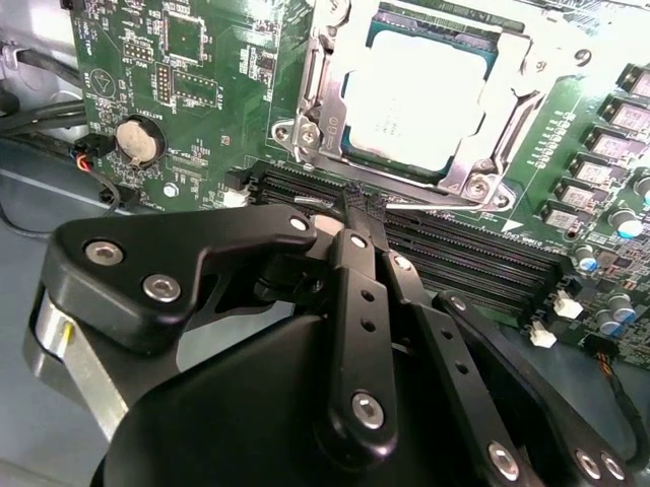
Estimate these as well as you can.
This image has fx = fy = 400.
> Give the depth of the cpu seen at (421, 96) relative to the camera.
14.0 centimeters
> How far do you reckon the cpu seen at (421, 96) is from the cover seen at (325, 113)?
3.6 centimeters
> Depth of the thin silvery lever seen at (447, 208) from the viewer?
16.8 centimeters
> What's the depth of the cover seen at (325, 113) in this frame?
15.4 centimeters
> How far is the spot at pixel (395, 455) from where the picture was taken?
6.5 centimeters
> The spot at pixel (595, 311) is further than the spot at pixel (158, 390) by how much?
12.2 centimeters
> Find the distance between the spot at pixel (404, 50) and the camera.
13.4 centimeters
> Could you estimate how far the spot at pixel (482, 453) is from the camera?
6.3 centimeters
